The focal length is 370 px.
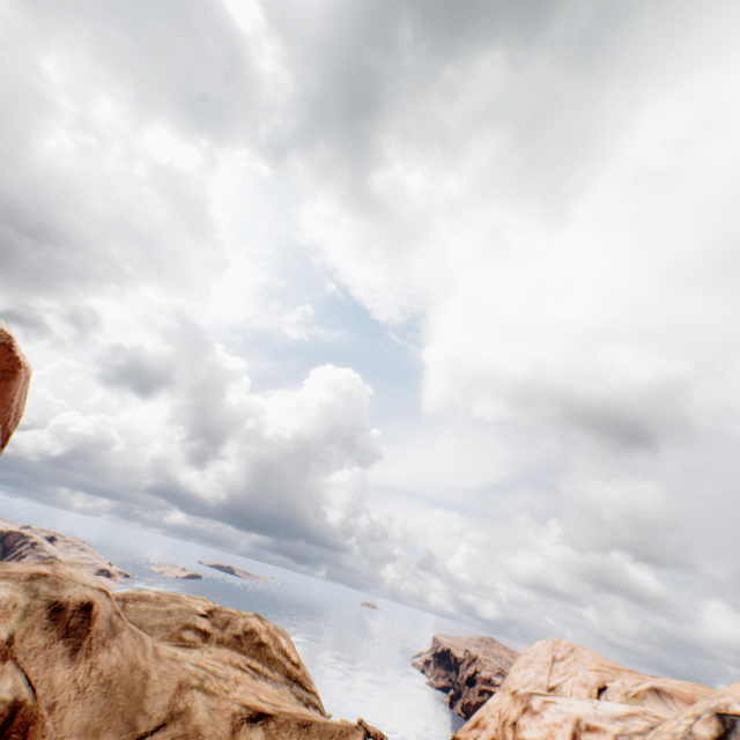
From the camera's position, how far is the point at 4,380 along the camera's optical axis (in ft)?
18.5

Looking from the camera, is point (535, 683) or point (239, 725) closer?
point (239, 725)

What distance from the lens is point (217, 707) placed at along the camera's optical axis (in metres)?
5.59

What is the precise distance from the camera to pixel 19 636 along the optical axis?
5.02 metres

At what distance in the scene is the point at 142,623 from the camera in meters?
8.58

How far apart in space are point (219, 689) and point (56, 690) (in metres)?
2.31

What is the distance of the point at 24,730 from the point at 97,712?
114cm

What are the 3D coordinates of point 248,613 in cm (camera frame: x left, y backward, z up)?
(332, -1006, -662)

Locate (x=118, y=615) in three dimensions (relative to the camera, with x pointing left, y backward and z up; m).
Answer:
(4.47, -6.57, -4.37)

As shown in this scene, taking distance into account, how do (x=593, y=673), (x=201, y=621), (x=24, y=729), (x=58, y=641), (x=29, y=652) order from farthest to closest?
(x=593, y=673) → (x=201, y=621) → (x=58, y=641) → (x=29, y=652) → (x=24, y=729)

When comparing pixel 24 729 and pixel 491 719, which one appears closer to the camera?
pixel 24 729

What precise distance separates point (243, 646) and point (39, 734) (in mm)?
5210

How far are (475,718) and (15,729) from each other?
74.7 m

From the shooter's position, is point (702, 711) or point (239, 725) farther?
point (702, 711)

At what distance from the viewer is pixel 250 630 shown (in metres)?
9.23

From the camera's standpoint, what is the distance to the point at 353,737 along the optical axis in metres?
5.69

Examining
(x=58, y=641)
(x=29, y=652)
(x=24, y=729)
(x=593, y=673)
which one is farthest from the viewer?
(x=593, y=673)

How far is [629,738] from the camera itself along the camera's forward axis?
18781mm

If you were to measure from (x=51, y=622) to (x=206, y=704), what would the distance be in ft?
8.59

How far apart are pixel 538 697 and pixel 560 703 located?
1676 mm

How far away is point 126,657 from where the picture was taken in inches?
233

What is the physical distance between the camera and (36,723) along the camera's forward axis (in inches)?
163

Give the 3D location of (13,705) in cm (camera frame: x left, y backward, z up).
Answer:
(386, -401, -364)
